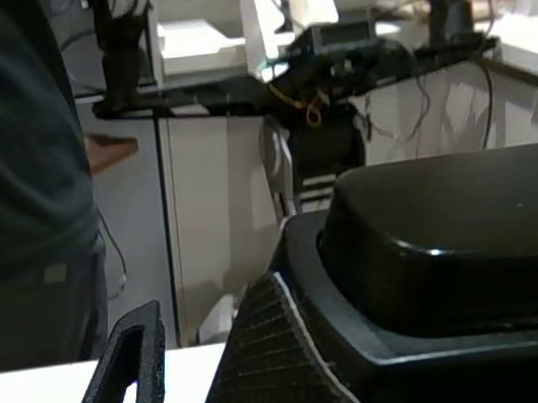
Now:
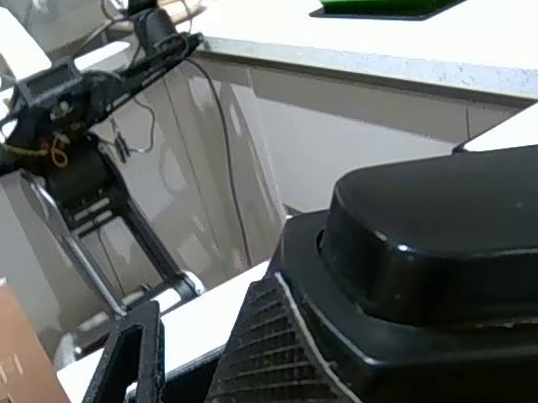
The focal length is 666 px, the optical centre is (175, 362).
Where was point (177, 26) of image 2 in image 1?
[476, 24]
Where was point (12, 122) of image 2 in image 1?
[283, 65]
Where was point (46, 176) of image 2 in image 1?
[292, 130]
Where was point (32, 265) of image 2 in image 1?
[220, 216]
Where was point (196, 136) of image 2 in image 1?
[439, 145]
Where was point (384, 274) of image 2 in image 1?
on the gripper
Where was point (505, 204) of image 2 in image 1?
on the gripper
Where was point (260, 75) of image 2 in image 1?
out of view
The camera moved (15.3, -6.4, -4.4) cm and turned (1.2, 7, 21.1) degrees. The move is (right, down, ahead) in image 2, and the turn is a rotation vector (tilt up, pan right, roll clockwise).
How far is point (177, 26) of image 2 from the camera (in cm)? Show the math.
In image 1: (476, 24)
Lens distortion: small
Corrected for the turn = (476, 24) rotated by (-1.2, -7, -21.1) degrees = (251, -15)
Parallax in x = 251 − 177 = 74 px
Pixels from centre = 251 − 175 = 76 px
Depth = (focal length × move right − pixels from centre × move ahead) ÷ parallax = (666 × 15.3 − 76 × (-4.4)) ÷ 74 = (10189.8 − (-334.4)) ÷ 74 = 10524.2 ÷ 74 = 142.2 cm
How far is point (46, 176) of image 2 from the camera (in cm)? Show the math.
In image 1: (292, 130)
Lens distortion: small
Corrected for the turn = (292, 130) rotated by (-1.2, -7, -21.1) degrees = (124, 135)
Parallax in x = 124 − 46 = 78 px
Pixels from centre = 124 − 175 = -51 px
Depth = (focal length × move right − pixels from centre × move ahead) ÷ parallax = (666 × 15.3 − (-51) × (-4.4)) ÷ 78 = (10189.8 − 224.4) ÷ 78 = 9965.4 ÷ 78 = 127.8 cm
